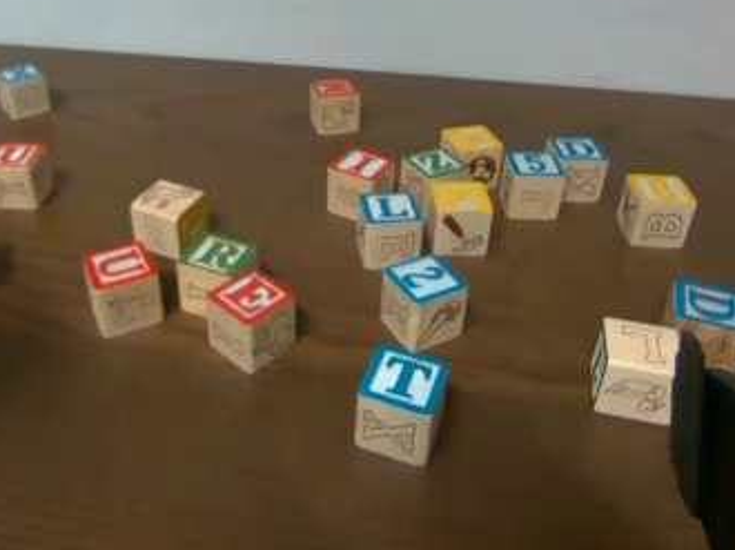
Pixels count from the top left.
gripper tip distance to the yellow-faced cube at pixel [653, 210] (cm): 36.0
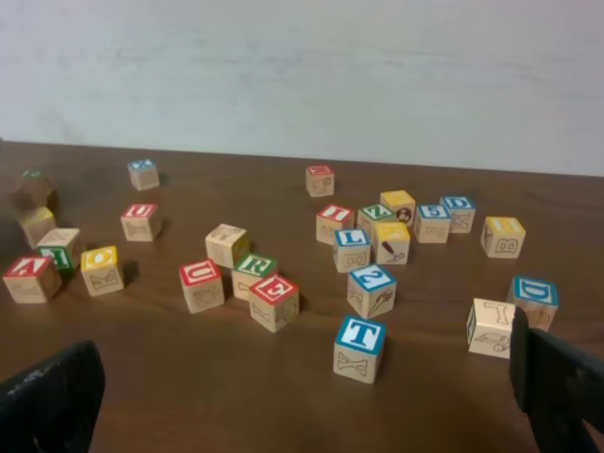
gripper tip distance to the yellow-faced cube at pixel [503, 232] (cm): 36.0
